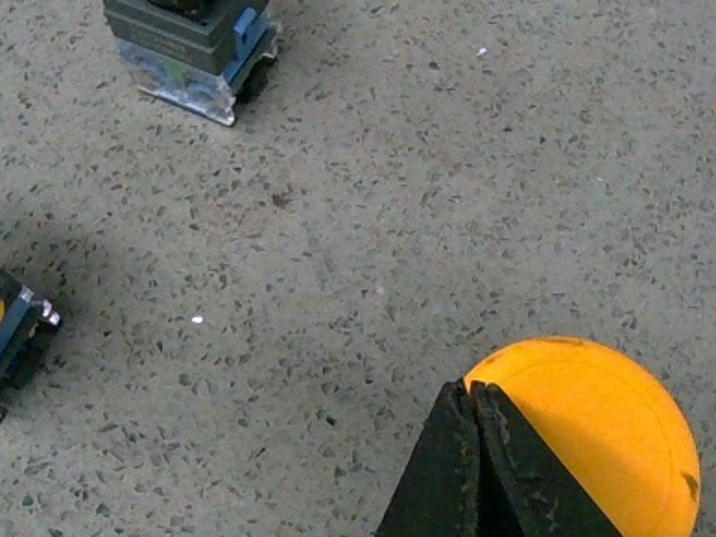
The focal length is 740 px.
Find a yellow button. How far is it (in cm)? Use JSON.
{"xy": [608, 454], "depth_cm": 10.5}
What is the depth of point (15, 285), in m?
0.17
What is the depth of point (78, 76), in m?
0.22
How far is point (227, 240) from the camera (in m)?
0.20
